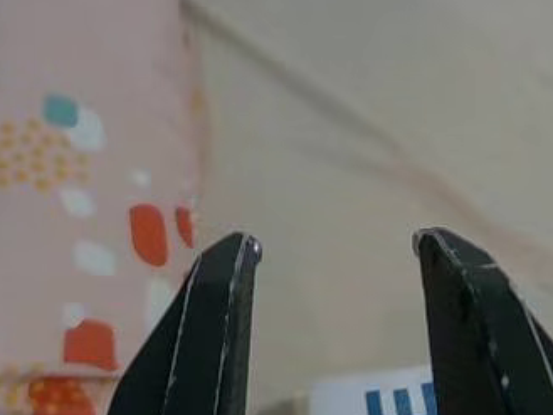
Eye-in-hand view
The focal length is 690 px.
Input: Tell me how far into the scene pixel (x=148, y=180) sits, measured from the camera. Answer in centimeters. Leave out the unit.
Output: 40.7
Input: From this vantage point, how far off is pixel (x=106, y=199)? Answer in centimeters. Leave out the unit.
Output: 38.1
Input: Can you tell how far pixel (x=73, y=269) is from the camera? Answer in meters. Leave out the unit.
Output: 0.342
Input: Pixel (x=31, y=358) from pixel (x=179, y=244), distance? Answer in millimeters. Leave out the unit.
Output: 111
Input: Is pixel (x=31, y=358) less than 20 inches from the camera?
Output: Yes
